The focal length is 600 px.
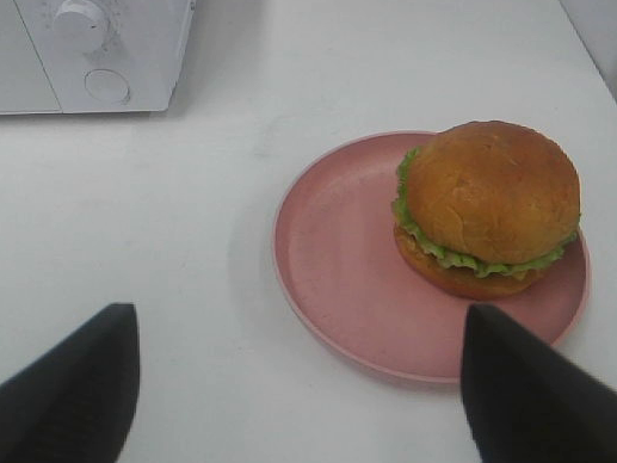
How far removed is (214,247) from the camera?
43.9cm

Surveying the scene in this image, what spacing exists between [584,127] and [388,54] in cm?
19.4

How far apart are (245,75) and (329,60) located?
0.282ft

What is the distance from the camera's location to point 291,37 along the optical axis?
609mm

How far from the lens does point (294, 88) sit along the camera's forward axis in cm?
55.6

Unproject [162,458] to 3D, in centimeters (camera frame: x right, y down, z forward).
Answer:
(-8.2, 12.7, 34.7)

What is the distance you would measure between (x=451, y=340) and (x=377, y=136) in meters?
0.168

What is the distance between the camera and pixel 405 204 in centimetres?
38.7

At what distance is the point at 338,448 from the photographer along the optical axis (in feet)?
1.141

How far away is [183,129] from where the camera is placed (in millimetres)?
523

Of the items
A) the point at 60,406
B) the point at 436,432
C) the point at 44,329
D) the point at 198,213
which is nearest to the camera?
the point at 60,406

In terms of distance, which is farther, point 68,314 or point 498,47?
point 498,47

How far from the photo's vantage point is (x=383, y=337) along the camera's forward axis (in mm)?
388

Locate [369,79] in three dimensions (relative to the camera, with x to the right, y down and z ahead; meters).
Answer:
(0.058, -0.146, 0.562)

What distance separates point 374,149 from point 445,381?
19.3 cm

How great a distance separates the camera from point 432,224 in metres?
0.360

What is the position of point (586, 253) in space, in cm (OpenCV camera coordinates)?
(18.3, 1.4, 40.0)

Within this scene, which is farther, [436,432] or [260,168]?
[260,168]

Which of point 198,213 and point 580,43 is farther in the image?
point 580,43

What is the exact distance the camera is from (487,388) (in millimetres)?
112

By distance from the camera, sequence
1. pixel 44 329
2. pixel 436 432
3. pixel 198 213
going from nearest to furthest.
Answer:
pixel 436 432 → pixel 44 329 → pixel 198 213

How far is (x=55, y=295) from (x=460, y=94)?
0.379 metres

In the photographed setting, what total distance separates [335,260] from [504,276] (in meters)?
0.114
